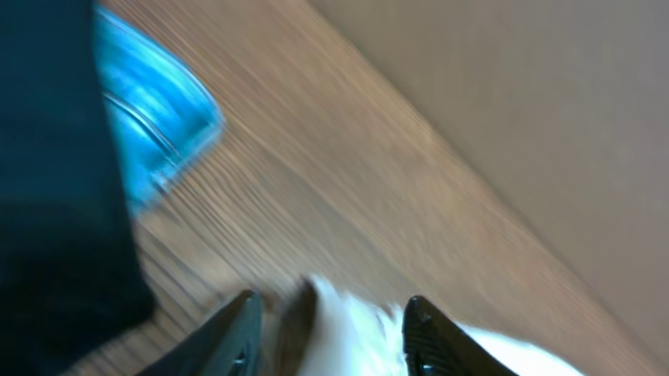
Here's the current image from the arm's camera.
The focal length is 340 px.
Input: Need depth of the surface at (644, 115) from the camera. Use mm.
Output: Along the camera's viewing axis, the surface at (644, 115) is 258mm out.
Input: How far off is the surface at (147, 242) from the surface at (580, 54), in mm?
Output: The surface at (580, 54) and the surface at (147, 242) sit about 332mm from each other.
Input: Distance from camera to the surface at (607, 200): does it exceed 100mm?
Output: Yep
